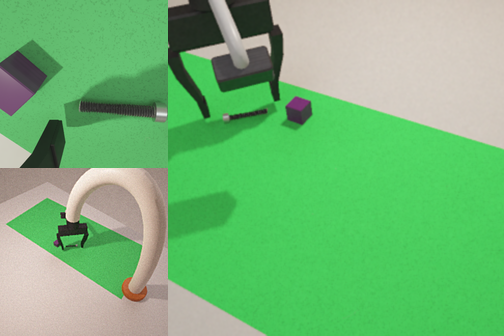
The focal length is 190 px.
depth to the cube at (12, 83) - 0.10 m
the bolt at (146, 111) distance from the cube at (12, 83) - 0.08 m
the bolt at (146, 111) z distance from camera - 0.11 m
closest to lens, point (42, 6) or point (42, 123) - point (42, 6)
